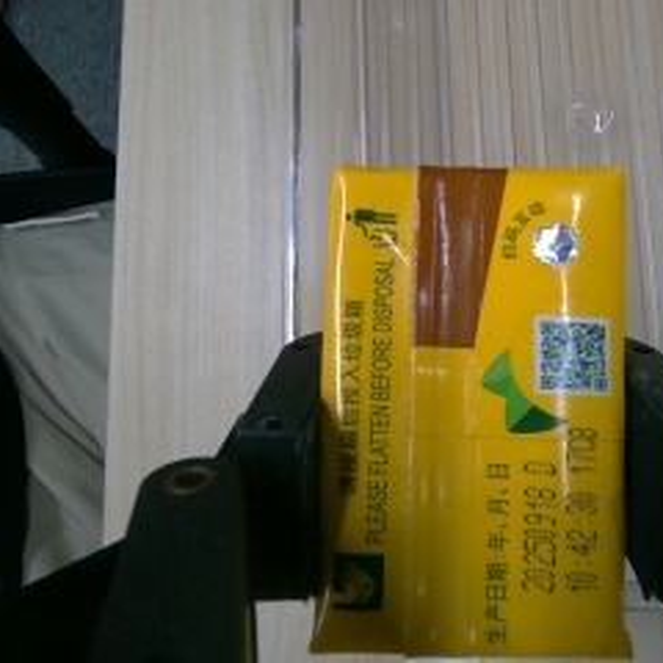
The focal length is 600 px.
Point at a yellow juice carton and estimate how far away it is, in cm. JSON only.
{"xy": [473, 526], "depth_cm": 6.5}
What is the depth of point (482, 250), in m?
0.068
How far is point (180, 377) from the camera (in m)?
0.200
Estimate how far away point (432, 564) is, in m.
0.065
